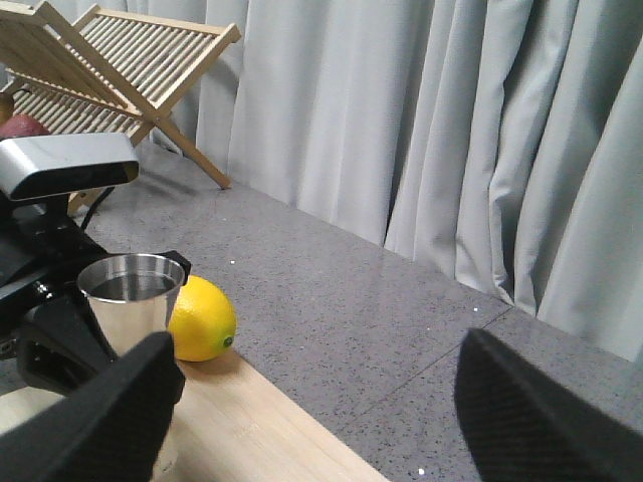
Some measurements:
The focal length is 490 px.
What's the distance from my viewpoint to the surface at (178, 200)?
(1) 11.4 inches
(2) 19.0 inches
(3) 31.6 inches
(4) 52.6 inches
(3)
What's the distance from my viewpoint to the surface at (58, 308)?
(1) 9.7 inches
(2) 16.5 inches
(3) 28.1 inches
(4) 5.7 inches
(1)
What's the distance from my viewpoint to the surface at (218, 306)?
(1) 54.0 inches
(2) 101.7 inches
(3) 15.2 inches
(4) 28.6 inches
(3)
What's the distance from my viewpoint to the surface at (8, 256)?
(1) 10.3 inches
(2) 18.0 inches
(1)
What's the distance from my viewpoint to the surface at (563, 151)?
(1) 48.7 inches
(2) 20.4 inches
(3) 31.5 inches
(2)
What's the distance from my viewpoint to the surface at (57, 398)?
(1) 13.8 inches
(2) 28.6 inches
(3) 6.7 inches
(1)
